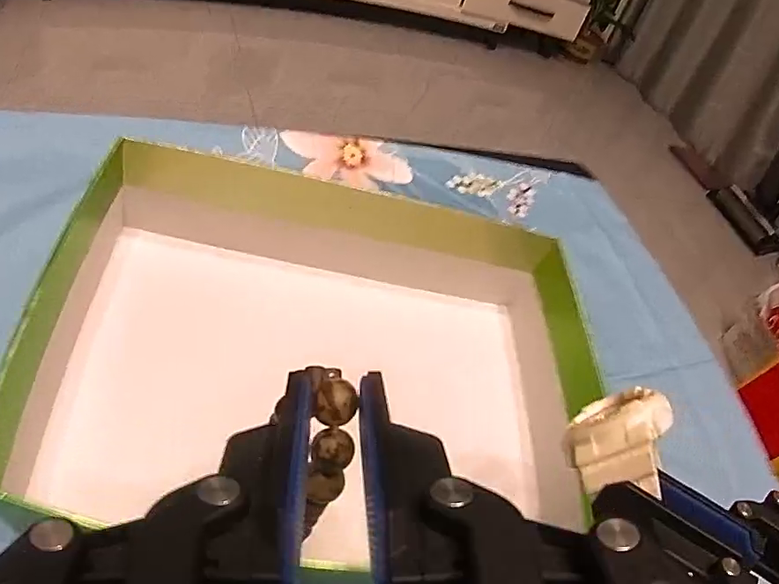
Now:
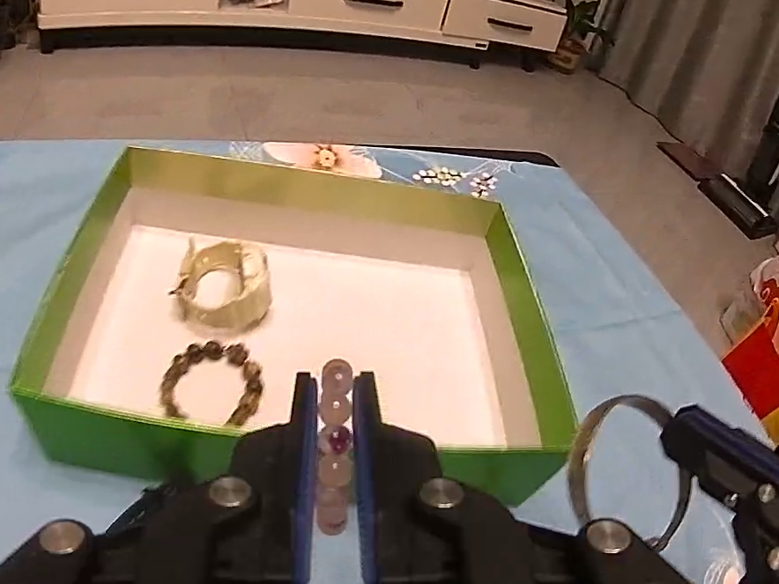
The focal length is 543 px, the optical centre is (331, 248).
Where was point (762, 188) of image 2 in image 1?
[770, 204]
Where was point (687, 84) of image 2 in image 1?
[704, 89]
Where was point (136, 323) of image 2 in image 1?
[121, 359]
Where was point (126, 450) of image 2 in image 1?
hidden
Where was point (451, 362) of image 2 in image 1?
[486, 421]
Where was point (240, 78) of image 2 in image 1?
[247, 40]
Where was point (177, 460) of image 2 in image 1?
hidden
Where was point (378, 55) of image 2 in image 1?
[392, 27]
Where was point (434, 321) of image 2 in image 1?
[469, 369]
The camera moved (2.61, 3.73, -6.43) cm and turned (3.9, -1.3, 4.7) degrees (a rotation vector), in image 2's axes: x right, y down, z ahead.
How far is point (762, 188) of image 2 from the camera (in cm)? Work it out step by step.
Same point in image 1: (770, 204)
Lens distortion: too large to triangulate
Depth by eye: about 161.4 cm
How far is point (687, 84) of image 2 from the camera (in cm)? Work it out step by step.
Same point in image 1: (704, 89)
Lens distortion: too large to triangulate
Depth by eye: about 201.5 cm
